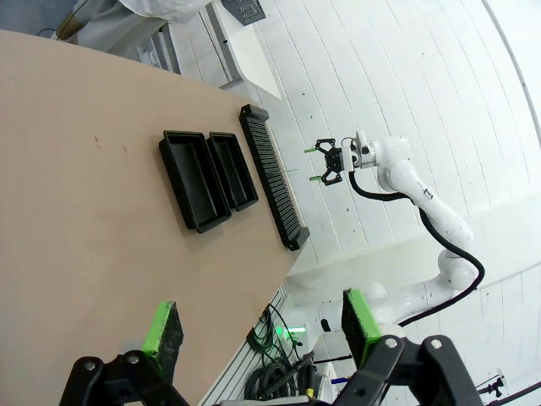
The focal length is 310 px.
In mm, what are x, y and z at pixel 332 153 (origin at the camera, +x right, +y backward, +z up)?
(196, -926, 166)

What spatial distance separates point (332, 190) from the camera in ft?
6.787

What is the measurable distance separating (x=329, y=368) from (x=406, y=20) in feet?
7.143

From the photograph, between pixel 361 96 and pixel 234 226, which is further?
pixel 361 96

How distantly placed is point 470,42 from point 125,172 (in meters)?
2.277

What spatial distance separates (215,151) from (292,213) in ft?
1.486

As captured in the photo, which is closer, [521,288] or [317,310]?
[317,310]

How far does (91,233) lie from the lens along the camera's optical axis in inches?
13.12

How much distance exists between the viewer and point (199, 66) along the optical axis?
2215 millimetres

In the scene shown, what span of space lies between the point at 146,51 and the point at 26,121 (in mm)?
1979

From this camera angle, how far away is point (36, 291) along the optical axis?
24.0cm

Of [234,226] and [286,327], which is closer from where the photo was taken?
[234,226]

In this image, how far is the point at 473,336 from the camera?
75.23 inches

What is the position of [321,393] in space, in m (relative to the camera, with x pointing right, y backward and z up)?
(0.212, -1.073, -0.757)

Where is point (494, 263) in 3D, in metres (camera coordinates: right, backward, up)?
(1.598, -1.731, -0.399)

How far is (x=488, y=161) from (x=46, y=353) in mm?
2302

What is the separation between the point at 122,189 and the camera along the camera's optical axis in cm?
40.4

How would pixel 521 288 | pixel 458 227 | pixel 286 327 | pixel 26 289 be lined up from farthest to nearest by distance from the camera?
pixel 521 288
pixel 286 327
pixel 458 227
pixel 26 289

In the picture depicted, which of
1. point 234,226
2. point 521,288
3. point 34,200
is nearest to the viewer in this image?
point 34,200

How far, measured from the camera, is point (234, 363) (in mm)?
761

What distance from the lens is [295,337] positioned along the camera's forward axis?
1.034m

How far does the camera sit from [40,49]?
0.972 feet

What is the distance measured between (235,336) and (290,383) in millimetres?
569
